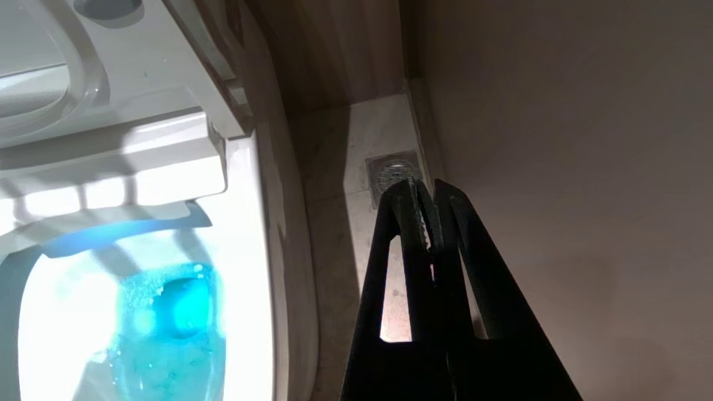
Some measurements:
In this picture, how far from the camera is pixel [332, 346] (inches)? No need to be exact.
32 inches
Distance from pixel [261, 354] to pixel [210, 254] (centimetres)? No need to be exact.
24 centimetres
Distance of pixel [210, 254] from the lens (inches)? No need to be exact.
25 inches
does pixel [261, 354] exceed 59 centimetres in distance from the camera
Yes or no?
no
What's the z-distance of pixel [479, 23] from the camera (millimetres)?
438 millimetres
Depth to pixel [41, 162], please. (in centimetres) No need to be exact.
48 centimetres
